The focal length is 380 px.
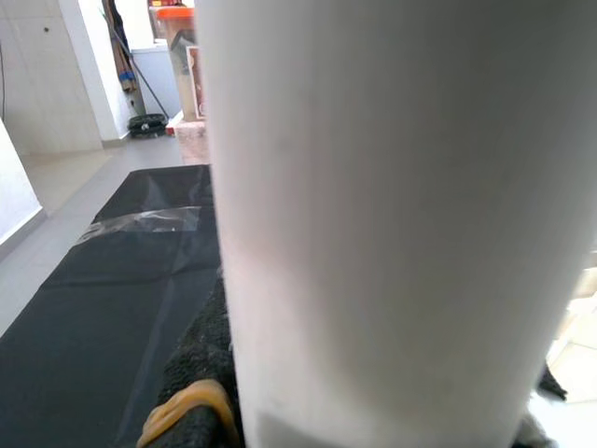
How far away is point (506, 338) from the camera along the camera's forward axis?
5.3cm

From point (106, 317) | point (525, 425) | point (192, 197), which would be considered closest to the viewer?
point (525, 425)

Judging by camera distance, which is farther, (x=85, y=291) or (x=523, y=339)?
(x=85, y=291)

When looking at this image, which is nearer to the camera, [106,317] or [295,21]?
[295,21]

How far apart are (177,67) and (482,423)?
1116 millimetres

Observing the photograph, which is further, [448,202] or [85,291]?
[85,291]

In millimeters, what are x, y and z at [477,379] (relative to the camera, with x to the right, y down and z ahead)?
(26, 24, 56)

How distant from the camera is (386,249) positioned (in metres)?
0.048

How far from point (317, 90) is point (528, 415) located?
0.063m

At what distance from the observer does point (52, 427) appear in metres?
0.286

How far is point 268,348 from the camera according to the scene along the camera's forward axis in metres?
0.061

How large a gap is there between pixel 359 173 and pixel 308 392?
0.038 metres

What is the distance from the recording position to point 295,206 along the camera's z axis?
0.164 ft

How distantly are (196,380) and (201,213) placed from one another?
52.2cm

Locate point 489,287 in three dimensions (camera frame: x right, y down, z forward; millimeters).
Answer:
(25, 9, 49)

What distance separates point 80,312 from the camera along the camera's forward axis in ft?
1.296

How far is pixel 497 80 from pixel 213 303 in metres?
0.064

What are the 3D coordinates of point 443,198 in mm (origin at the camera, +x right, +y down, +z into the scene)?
(17, -2, 45)

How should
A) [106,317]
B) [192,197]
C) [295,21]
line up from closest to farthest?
[295,21]
[106,317]
[192,197]

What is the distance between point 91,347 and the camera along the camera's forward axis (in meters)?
0.352

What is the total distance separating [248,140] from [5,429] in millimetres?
366

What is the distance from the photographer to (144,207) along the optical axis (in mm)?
602

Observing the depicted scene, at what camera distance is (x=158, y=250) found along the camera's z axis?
490 millimetres
